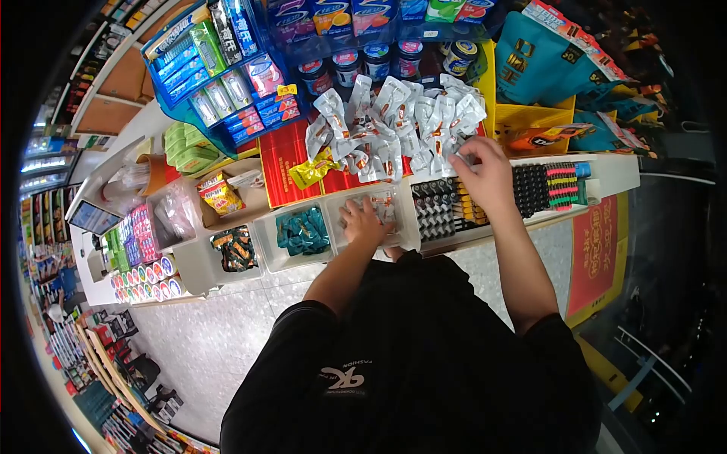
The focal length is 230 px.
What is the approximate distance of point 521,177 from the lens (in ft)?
1.276

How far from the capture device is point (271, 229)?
0.661 meters

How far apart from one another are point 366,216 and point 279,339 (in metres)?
0.373

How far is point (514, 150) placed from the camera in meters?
0.451

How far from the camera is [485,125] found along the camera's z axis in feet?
1.247

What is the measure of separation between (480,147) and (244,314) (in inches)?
67.86

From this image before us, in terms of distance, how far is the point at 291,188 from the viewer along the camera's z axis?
0.399 metres

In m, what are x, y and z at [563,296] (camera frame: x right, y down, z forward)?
(1.597, 0.493, 1.393)

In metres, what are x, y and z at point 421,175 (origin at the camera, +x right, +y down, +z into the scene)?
(0.087, -0.109, 0.398)

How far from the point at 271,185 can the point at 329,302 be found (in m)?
0.239

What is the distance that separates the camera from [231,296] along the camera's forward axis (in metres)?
1.376

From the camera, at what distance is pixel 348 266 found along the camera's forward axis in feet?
1.347

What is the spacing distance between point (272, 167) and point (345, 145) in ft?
0.478

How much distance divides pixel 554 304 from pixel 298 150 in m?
0.522

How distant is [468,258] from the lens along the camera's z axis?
1.374 meters

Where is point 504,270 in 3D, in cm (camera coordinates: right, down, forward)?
(22.3, 5.6, 34.2)

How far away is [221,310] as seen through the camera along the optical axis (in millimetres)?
1393
